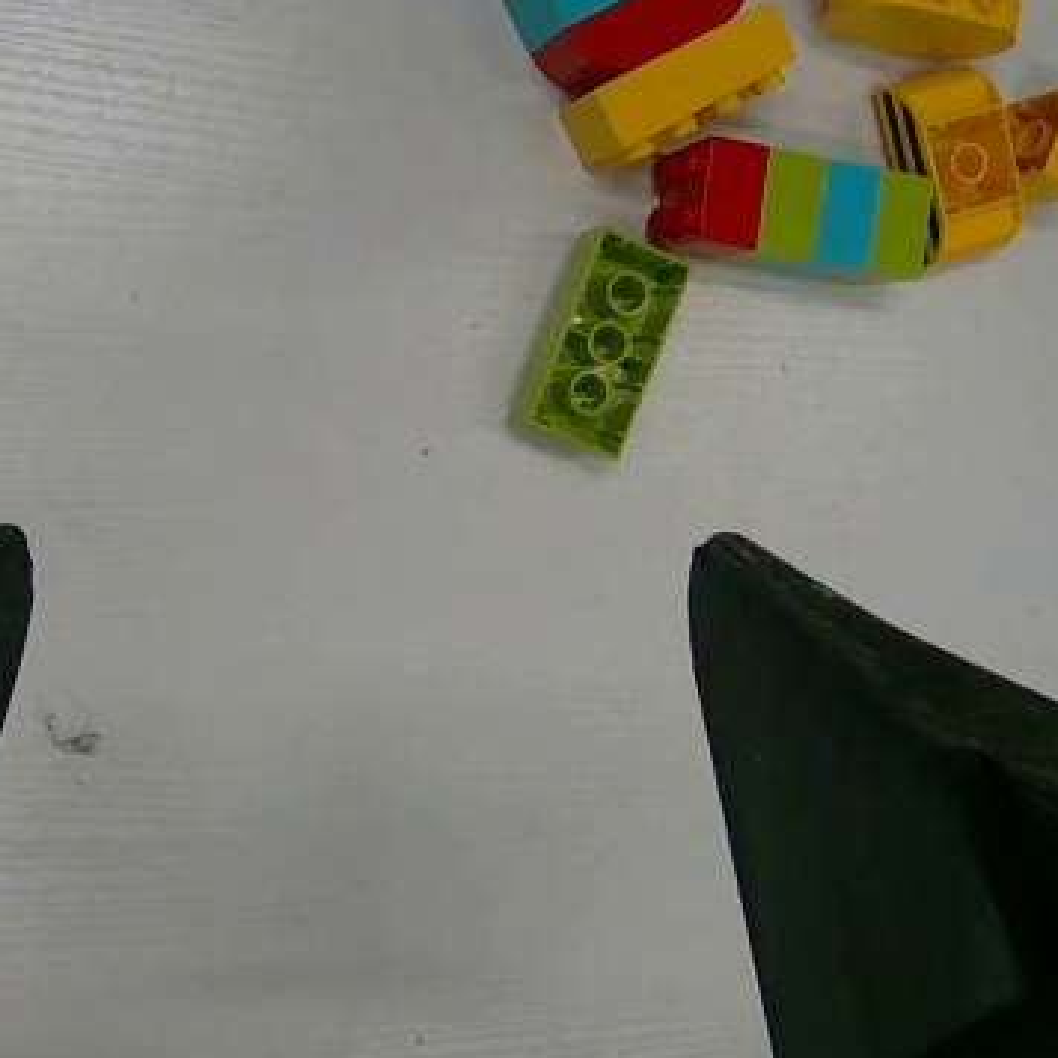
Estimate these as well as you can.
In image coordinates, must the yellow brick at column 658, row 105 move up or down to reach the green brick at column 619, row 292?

down

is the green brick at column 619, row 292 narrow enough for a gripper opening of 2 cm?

no

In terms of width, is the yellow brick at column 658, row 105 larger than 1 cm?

yes

